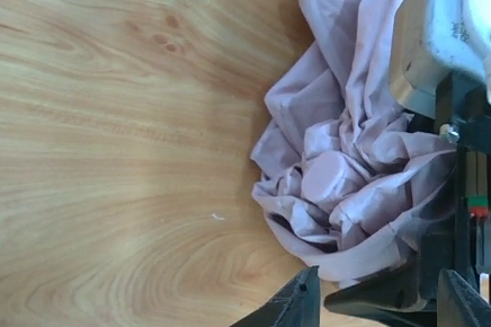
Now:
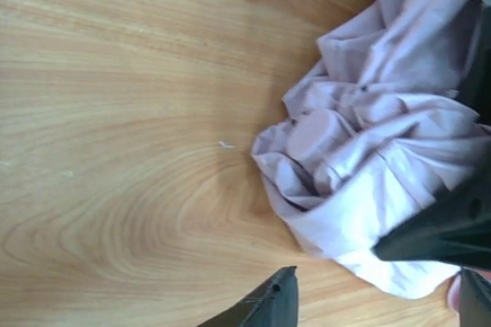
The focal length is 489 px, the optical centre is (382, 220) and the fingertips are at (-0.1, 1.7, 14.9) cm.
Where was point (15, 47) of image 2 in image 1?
[47, 142]
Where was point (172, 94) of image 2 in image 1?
[172, 175]
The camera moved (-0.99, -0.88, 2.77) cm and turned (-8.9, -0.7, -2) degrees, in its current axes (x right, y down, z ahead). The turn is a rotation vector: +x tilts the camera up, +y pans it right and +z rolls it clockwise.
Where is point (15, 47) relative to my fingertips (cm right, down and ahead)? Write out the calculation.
Match in image 1: (47, 142)
Lens distortion: small
With the camera's turn undone = (47, 142) rotated by (8.9, 0.7, 2) degrees = (47, 50)
Shift in x = 47 - 15 = 32 px
Pixels from centre = 47 - 382 = -335 px
Depth = (focal length * move right - pixels from centre * move ahead) / shift = (489 * (-0.99) - (-335) * 2.77) / 32 = (-484.11 - (-927.95)) / 32 = 443.84 / 32 = 13.9 cm
Right of the camera ≈ -10.6 cm
Down from the camera ≈ -5.0 cm
Offset = (right, down, depth) - fingertips = (-10.6, -5.0, 13.9) - (-0.1, 1.7, 14.9) = (-10.5, -6.7, -1.0) cm
Between the fingers? no
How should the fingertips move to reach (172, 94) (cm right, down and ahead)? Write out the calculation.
Match in image 1: (172, 175)
Lens distortion: small
With the camera's turn undone = (172, 175) rotated by (8.9, 0.7, 2) degrees = (176, 90)
Shift in x = 176 - 172 = 4 px, too small to triangulate
Depth by eye ≈ 17.0 cm
Right of the camera = (x - centre x) * depth / focal length = (172 - 382) * 17.0 / 489 = -7.3 cm
Down from the camera = (y - centre y) * depth / focal length = (94 - 220) * 17.0 / 489 = -4.4 cm
Offset = (right, down, depth) - fingertips = (-7.3, -4.4, 17.0) - (-0.1, 1.7, 14.9) = (-7.2, -6.1, 2.1) cm
Between the fingers? no
